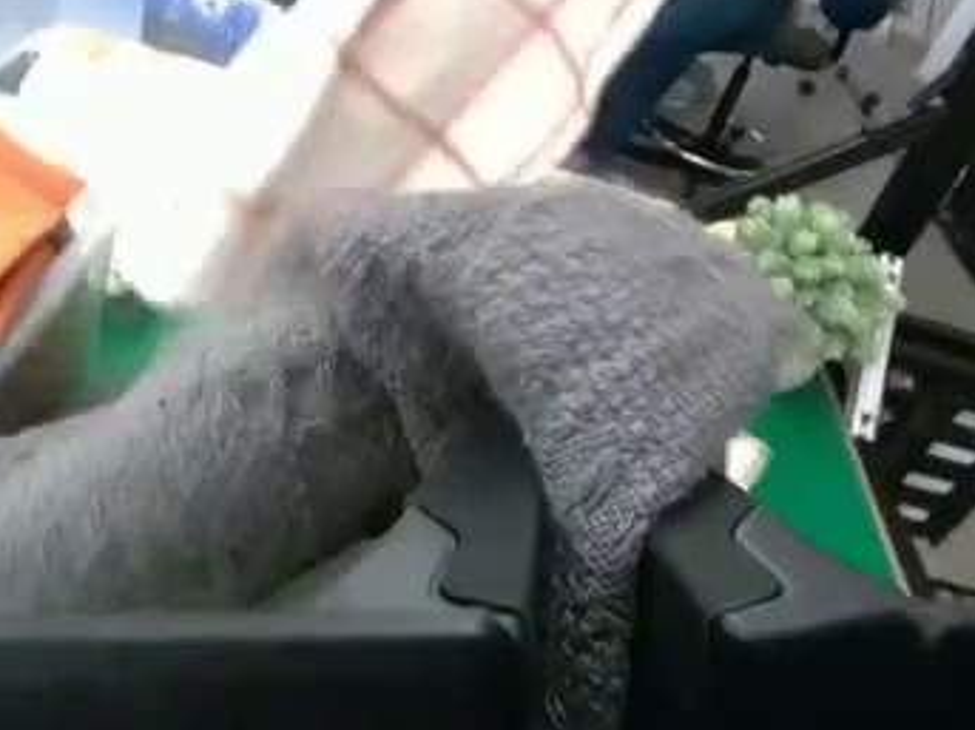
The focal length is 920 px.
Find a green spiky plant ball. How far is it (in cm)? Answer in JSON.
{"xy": [803, 242], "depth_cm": 79.9}
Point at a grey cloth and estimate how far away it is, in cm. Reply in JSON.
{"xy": [544, 305], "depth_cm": 9.3}
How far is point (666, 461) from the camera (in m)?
0.079
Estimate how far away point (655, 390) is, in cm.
8.6
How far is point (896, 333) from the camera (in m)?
0.900
